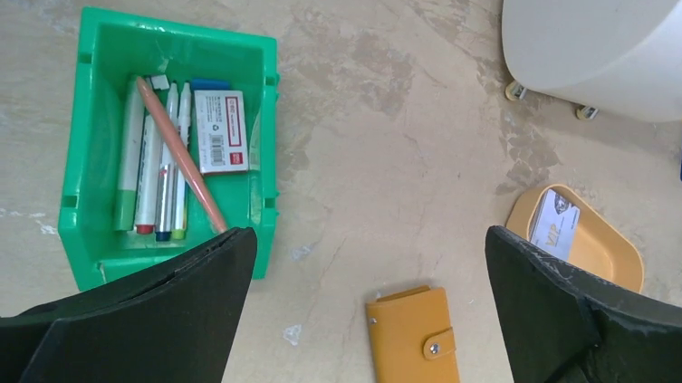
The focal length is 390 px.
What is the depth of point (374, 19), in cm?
42.2
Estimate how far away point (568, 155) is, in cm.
51.3
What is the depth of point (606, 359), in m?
0.068
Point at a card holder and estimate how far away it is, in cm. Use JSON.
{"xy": [408, 319], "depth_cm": 36.1}
